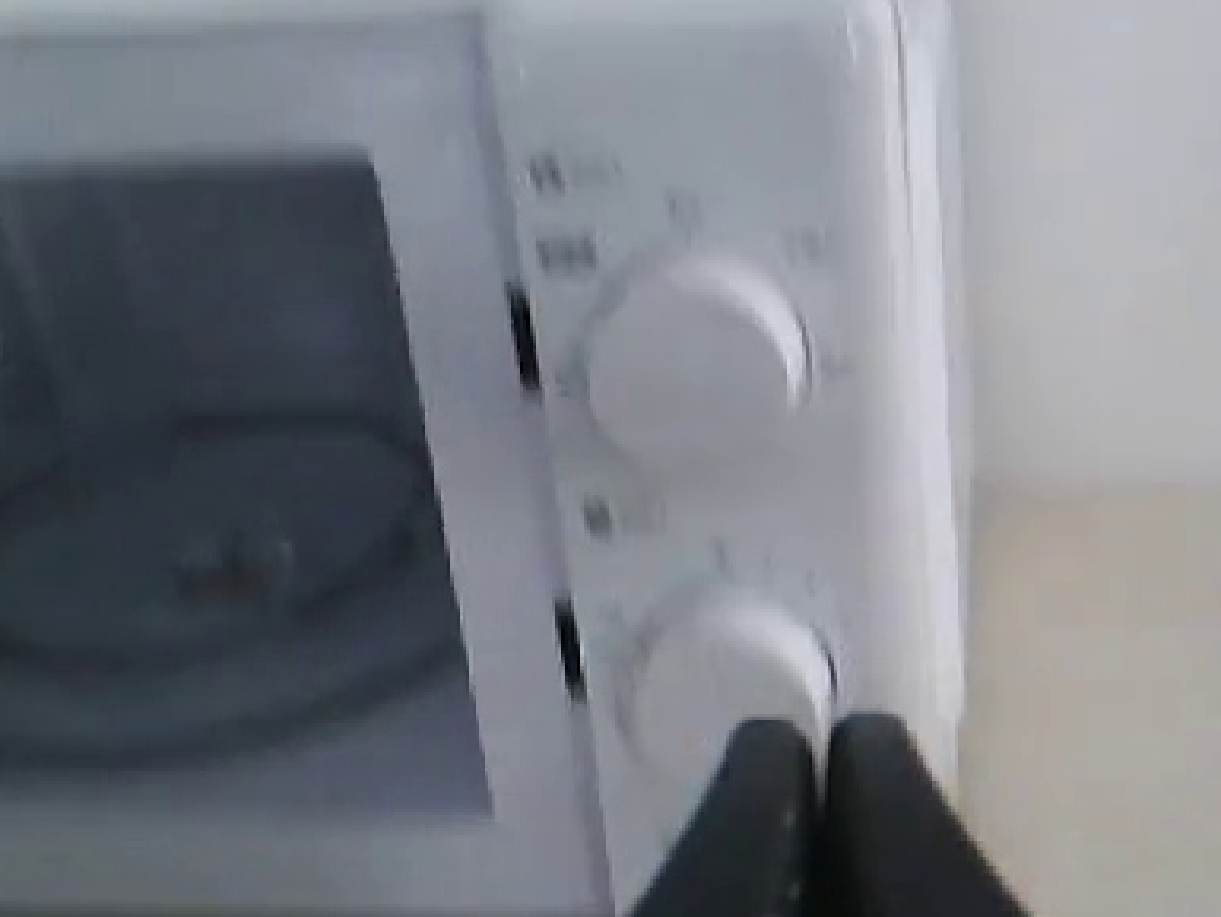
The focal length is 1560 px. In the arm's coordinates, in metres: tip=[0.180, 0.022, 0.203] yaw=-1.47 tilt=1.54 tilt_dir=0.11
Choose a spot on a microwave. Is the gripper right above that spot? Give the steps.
Microwave: at (705, 195)
Going straight down, the gripper lands: below the picture
Gap right in the picture ≈ -0.023 m
Gap up in the picture ≈ 0.218 m
Picture right, in the arm's axes = (cos(yaw), sin(yaw)) = (cos(-1.47), sin(-1.47)) = (0.101, -0.995)
Picture up, in the arm's axes = (-sin(yaw), cos(yaw)) = (0.995, 0.101)
Move = gap right * picture right + gap up * picture up = -0.023 * (0.101, -0.995) + 0.218 * (0.995, 0.101) = (0.215, 0.045) m
New position = tip + move = (0.180, 0.022) + (0.215, 0.045) = (0.395, 0.067) m
Distance to move = sqrt(0.215^2 + 0.045^2) = 0.220 m
Lined up (within 0.02 m)? 0.220 >= 0.02, so no
